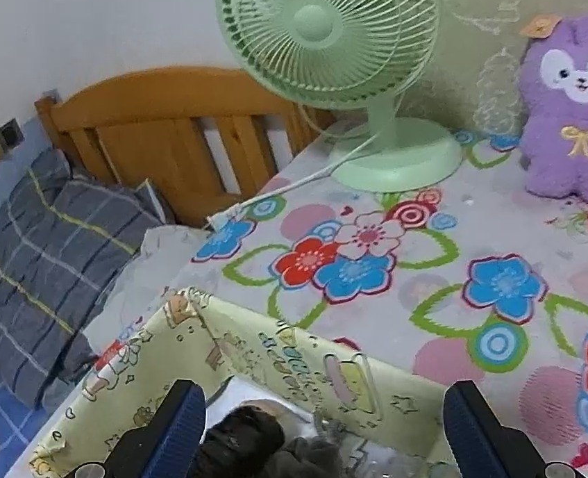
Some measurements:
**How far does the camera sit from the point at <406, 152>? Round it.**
0.50 m.

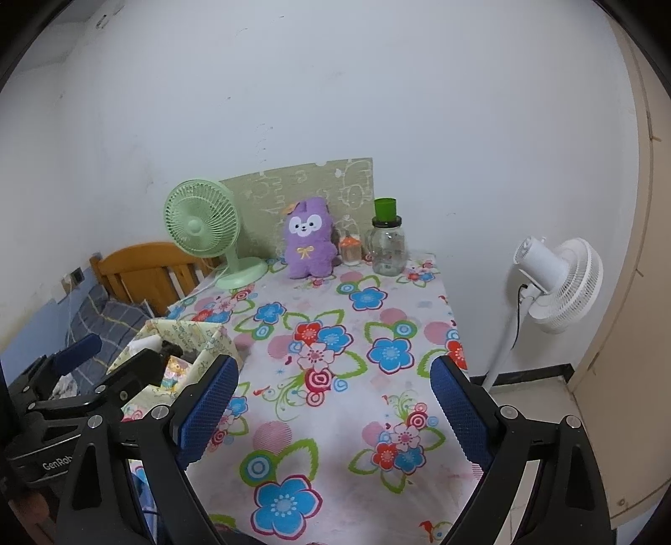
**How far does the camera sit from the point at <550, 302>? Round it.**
0.51 m.

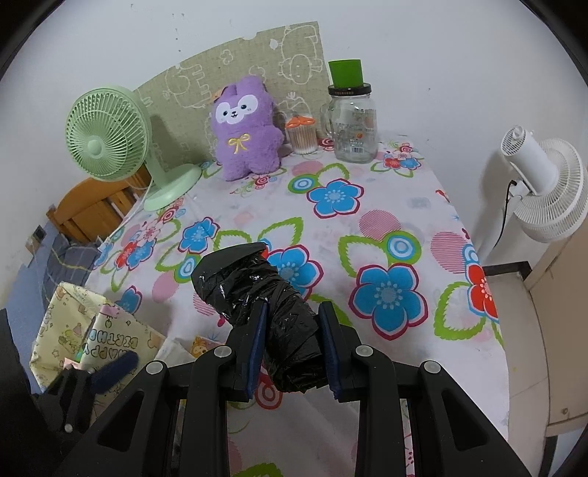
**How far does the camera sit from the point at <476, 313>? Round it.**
0.17 m.

